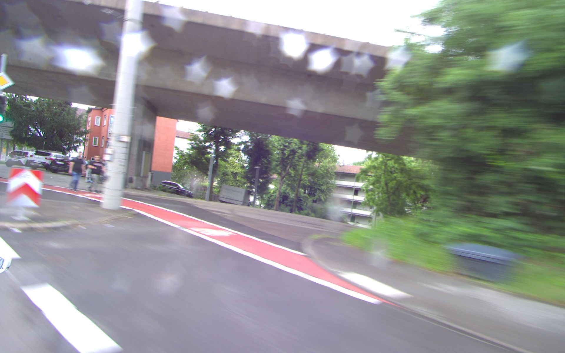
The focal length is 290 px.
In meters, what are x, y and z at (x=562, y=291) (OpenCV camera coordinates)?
(5.12, 1.89, 5.34)

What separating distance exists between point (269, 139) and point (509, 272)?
30529 mm

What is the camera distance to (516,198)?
7456 mm

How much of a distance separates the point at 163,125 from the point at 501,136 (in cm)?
4164

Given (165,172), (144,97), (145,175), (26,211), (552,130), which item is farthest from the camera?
(165,172)

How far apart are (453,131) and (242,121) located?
19.4 meters

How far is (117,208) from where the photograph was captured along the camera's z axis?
9.85 m

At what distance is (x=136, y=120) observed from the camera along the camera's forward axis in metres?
21.4

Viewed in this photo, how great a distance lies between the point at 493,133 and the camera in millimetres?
7458

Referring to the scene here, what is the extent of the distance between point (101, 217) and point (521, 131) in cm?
1131

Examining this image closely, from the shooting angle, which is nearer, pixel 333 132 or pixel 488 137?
pixel 488 137

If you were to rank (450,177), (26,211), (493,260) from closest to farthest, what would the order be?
(493,260) → (26,211) → (450,177)

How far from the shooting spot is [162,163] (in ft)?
138

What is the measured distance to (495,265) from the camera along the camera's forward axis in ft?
18.9

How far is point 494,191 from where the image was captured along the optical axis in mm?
8270

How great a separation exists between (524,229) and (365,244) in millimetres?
3943

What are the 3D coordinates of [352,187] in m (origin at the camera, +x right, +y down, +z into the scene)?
(14.41, 0.64, 60.43)

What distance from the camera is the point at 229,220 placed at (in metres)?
12.9

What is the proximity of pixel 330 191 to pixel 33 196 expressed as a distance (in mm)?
52223

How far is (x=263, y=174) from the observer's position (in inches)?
1382

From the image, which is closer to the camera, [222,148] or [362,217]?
[222,148]

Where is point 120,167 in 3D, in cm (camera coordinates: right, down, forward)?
(-552, -54, 980)

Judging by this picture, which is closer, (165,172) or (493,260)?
(493,260)
